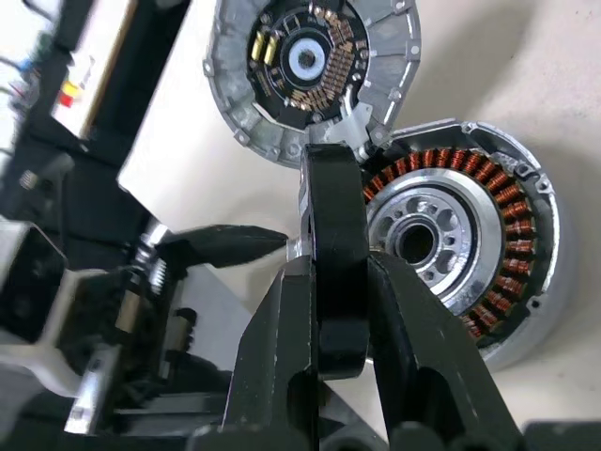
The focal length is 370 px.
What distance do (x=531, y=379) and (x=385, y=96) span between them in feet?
0.39

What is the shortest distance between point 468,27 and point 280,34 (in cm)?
10.0

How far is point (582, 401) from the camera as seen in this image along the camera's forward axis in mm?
119

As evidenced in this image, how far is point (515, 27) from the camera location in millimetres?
165

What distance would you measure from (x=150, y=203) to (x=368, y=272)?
40.6 cm

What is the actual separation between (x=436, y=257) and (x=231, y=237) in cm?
10.2

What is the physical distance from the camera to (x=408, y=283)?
0.08 meters

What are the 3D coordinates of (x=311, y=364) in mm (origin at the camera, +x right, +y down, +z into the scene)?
(2, 23, 62)

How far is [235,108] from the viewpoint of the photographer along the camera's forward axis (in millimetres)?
164

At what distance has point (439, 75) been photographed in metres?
0.19

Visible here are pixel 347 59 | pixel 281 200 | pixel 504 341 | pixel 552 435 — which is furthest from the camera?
pixel 281 200

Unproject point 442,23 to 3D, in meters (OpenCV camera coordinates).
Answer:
(0.077, -0.110, 0.197)

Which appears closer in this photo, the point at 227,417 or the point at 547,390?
the point at 227,417

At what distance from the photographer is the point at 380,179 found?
0.532 ft

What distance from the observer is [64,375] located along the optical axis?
152 mm

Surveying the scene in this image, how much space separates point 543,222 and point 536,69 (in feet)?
0.24

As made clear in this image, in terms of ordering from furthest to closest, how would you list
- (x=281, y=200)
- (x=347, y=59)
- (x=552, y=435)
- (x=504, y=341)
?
(x=281, y=200) → (x=347, y=59) → (x=504, y=341) → (x=552, y=435)

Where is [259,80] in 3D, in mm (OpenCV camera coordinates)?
(-17, -65, 161)

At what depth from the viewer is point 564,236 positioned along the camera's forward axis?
11.7cm

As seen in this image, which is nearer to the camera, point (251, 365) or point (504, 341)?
point (251, 365)

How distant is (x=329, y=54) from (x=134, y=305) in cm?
14.1

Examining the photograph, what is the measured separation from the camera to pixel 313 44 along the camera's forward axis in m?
0.15

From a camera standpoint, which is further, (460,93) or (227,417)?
(460,93)
